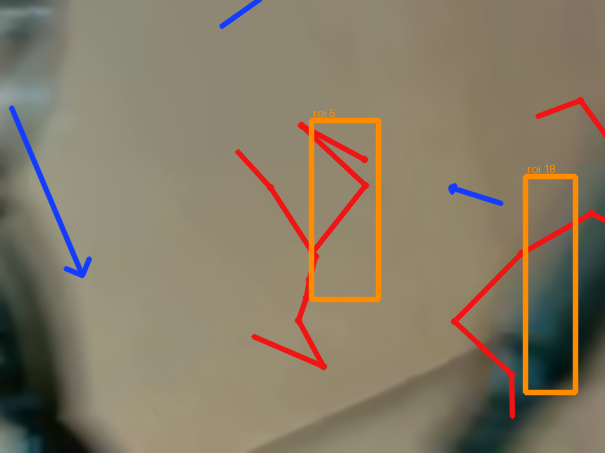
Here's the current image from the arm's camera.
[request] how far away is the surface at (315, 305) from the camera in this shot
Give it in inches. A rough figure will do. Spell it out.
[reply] Thirty-six inches
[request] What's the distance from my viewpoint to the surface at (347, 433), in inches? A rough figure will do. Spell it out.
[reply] Forty-five inches
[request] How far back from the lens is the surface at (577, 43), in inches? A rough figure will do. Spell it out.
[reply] Fifteen inches
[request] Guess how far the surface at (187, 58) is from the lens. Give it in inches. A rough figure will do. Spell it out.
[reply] Twenty-six inches
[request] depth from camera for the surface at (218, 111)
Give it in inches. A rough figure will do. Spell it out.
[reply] Twenty-eight inches
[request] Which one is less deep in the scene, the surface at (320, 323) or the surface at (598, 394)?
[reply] The surface at (598, 394)
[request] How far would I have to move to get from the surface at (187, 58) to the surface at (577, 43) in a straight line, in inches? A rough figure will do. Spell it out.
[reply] Fourteen inches
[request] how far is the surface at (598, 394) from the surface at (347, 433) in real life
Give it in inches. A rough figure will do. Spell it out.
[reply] Twenty inches
